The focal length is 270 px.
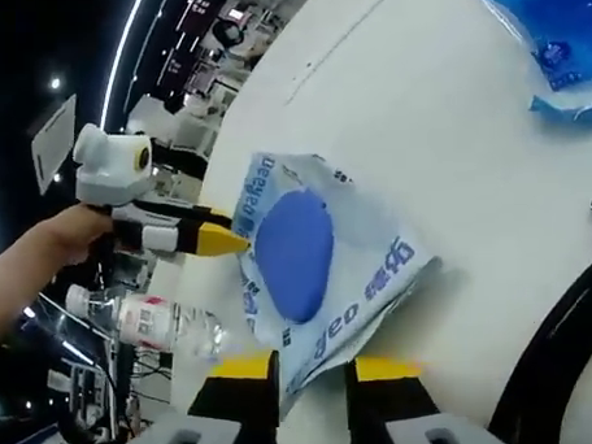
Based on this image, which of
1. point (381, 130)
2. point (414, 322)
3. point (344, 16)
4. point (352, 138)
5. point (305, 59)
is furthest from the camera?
point (305, 59)

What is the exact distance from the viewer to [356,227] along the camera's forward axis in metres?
0.133

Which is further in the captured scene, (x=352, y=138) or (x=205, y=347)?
(x=205, y=347)

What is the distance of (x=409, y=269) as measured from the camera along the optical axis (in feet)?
0.311

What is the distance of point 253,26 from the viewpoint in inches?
78.82

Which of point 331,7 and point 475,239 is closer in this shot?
point 475,239

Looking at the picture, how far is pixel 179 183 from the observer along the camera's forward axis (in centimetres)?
426.7

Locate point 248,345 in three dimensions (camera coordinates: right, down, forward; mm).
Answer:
(-42, 106, 216)

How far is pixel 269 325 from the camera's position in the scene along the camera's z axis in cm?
17.6

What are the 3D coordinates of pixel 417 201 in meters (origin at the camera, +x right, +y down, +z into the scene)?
(0.057, -0.010, 0.120)

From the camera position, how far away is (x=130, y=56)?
3.592 m

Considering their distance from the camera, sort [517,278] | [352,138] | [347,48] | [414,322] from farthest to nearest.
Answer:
1. [347,48]
2. [352,138]
3. [414,322]
4. [517,278]

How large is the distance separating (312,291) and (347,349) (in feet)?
0.148

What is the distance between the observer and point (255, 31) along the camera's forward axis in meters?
2.008

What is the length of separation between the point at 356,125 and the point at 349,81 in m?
0.064

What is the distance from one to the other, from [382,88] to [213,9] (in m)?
3.123

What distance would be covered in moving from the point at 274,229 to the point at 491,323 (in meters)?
0.163

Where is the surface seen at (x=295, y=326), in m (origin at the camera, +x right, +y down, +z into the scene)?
(-0.001, 0.061, 0.153)

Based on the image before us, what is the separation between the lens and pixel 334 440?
105 mm

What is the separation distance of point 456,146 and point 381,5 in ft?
0.765

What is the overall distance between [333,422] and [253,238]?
0.547 ft

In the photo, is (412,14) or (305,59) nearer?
(412,14)

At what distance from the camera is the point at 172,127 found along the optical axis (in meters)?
2.638
